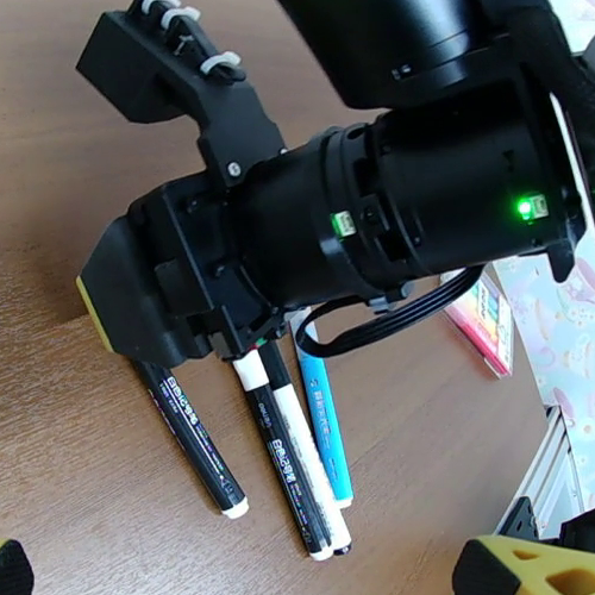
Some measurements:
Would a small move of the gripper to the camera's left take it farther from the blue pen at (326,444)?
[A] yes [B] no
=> [A] yes
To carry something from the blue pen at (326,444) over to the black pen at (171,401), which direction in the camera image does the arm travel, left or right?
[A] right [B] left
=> [B] left
